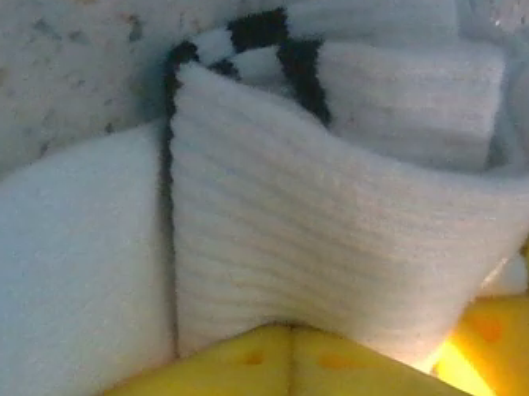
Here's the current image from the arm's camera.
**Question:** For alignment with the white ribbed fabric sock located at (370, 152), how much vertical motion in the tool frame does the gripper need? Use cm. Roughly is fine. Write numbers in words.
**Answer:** four centimetres up

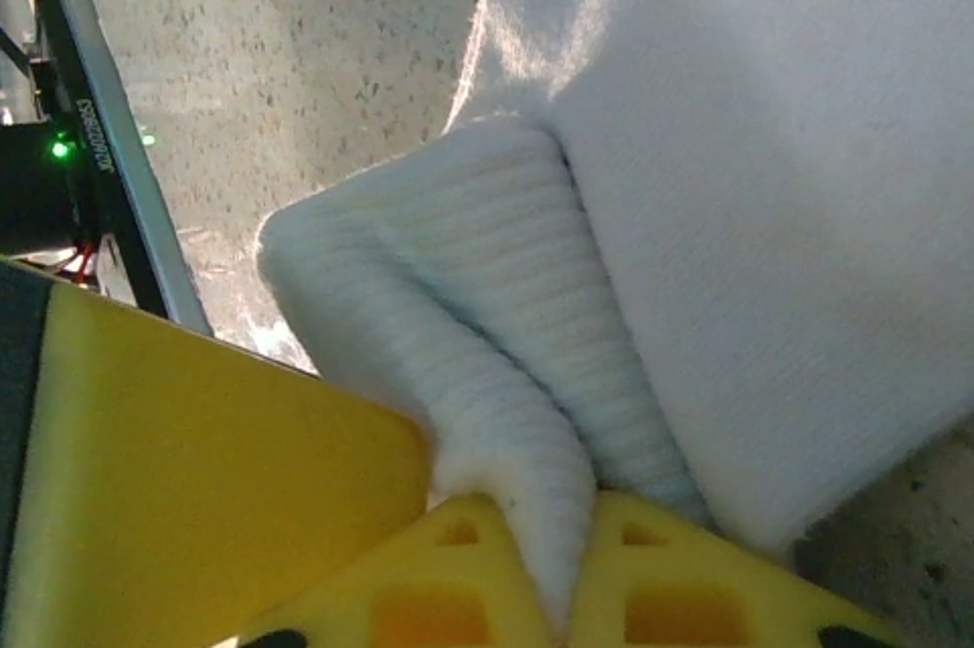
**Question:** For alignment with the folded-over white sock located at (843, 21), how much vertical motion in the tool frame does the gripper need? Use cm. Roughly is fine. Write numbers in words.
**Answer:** six centimetres up

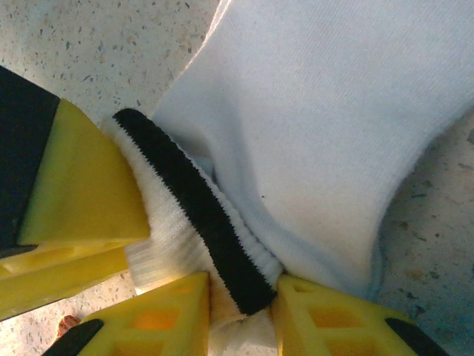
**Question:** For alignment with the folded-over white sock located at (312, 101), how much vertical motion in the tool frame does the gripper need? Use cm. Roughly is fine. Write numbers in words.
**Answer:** six centimetres up

